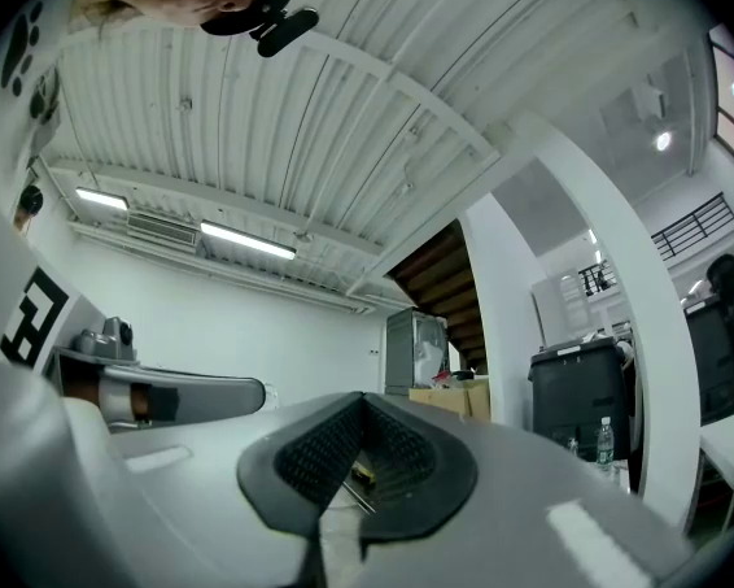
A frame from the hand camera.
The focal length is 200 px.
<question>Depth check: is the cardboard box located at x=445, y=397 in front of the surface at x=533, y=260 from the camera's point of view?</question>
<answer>yep</answer>
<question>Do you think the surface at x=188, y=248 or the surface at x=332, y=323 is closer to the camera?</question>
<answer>Of the surface at x=188, y=248 and the surface at x=332, y=323, the shallower in depth is the surface at x=188, y=248.</answer>
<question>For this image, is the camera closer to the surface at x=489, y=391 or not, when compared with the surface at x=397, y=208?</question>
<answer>yep</answer>
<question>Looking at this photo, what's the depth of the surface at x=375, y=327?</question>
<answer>From the viewpoint of this photo, the surface at x=375, y=327 is 13.1 feet away.</answer>
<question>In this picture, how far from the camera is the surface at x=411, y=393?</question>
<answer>The surface at x=411, y=393 appears at a camera distance of 4.4 feet.</answer>
